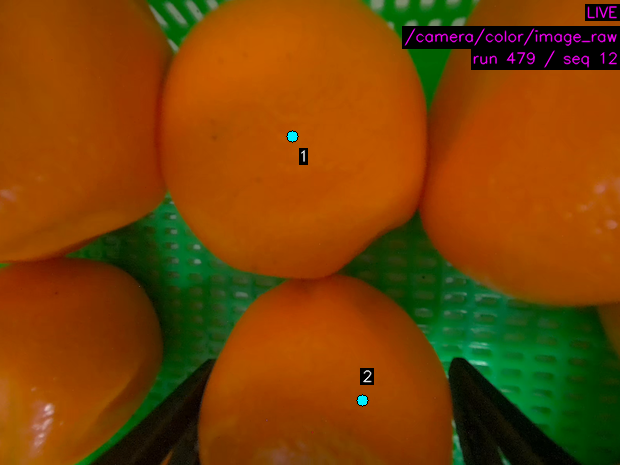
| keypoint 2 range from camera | 61 mm |
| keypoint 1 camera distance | 56 mm |
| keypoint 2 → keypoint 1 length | 59 mm |
